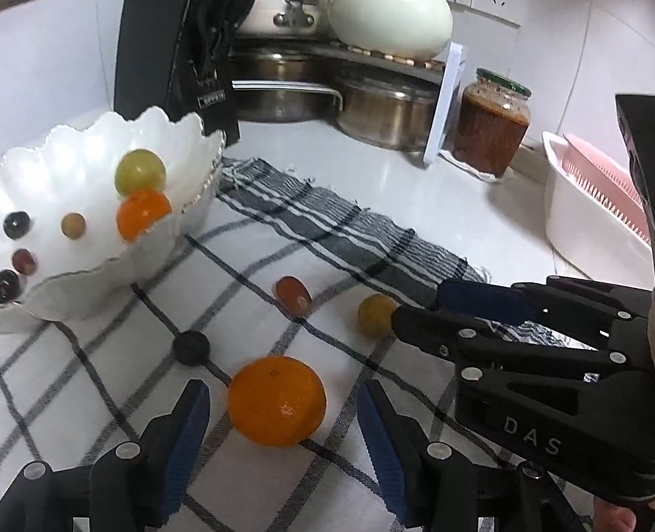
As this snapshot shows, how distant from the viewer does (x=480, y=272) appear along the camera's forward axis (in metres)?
0.275

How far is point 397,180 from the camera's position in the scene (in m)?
0.374

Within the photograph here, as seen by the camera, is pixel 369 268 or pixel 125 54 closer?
pixel 369 268

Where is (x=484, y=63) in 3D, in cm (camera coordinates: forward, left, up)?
(42.7, -26.3, 33.0)

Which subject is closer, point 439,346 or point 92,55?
point 439,346

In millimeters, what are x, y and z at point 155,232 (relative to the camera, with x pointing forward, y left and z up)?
(158, 88, 19)

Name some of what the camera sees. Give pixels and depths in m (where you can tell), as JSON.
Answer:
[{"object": "small yellow fruit", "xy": [376, 314], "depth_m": 0.198}, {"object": "dark berry", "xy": [190, 348], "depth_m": 0.170}, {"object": "checked cloth", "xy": [14, 422], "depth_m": 0.117}, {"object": "pink-and-white basket", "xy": [598, 215]}, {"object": "red grape", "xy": [293, 292], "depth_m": 0.211}]

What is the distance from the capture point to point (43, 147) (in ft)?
0.829

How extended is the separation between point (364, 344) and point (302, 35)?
40.9cm

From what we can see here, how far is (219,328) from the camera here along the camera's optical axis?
0.195 meters

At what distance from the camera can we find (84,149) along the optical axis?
0.919 feet

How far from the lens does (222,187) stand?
0.307 m

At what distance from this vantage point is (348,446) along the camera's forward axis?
154 mm

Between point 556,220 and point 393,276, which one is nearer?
point 393,276

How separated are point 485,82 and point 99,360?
1.666 ft

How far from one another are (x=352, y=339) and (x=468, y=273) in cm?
12.1

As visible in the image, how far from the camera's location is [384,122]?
412 mm

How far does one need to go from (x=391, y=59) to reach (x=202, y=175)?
0.266m
